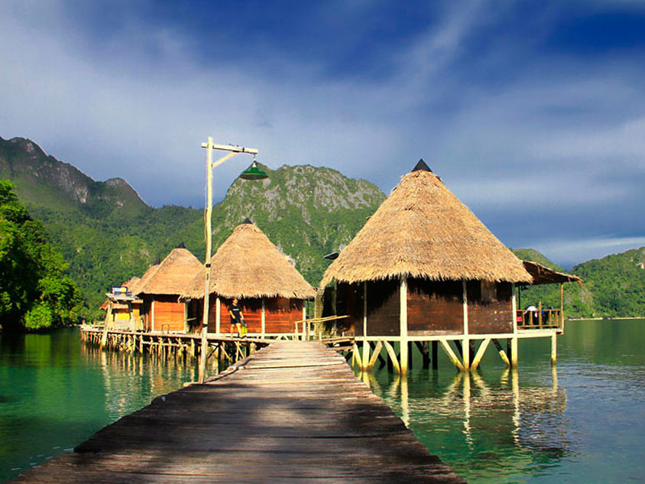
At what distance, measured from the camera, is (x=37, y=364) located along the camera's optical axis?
91.6 feet

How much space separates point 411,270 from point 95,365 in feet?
59.3

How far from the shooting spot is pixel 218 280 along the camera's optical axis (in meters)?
27.8

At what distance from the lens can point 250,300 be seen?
92.5 ft

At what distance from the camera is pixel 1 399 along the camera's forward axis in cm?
1715

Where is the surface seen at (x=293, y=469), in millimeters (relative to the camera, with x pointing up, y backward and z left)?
(-1534, -3843, 191)

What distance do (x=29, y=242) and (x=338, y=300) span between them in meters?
43.1

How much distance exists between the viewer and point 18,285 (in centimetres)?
5150

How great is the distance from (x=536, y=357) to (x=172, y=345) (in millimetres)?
21266

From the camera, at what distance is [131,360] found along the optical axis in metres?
32.7

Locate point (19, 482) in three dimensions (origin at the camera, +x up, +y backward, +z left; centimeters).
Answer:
(-140, -339, 176)

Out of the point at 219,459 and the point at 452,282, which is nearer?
the point at 219,459

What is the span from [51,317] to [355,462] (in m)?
63.4

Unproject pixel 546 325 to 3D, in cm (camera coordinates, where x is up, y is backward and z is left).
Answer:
(-353, -2376, -949)

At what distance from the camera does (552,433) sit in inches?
466

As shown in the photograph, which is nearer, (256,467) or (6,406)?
(256,467)

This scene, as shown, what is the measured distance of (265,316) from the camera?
28.4 m

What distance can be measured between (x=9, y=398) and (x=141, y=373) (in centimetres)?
811

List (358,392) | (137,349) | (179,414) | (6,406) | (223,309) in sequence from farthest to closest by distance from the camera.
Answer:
(137,349) > (223,309) > (6,406) > (358,392) > (179,414)

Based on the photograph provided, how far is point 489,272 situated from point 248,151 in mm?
9886

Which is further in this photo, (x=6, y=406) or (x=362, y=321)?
(x=362, y=321)

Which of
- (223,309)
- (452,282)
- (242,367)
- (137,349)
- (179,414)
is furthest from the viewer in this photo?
(137,349)

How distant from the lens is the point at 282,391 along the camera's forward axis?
7.82 meters
